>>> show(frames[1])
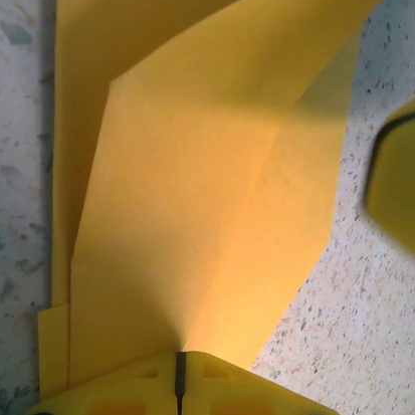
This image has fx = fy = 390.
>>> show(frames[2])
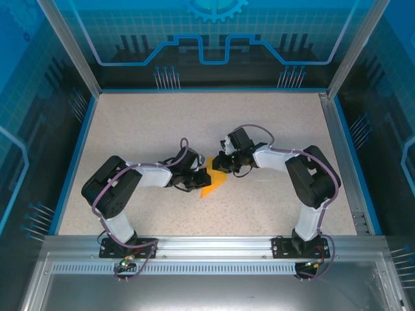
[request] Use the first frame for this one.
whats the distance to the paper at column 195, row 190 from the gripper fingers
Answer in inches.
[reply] The fingertips are 1.7 in from the paper at column 195, row 190.
